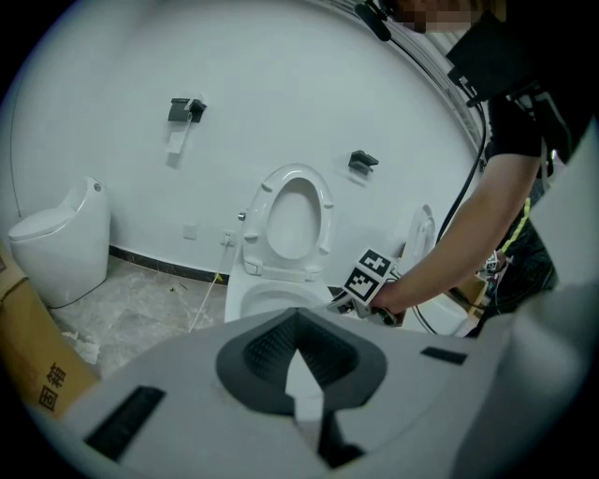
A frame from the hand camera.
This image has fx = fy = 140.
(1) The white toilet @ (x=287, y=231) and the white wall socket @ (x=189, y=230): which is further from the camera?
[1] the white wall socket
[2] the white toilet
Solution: 1
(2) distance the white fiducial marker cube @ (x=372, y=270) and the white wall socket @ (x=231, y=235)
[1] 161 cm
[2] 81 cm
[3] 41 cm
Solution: 2
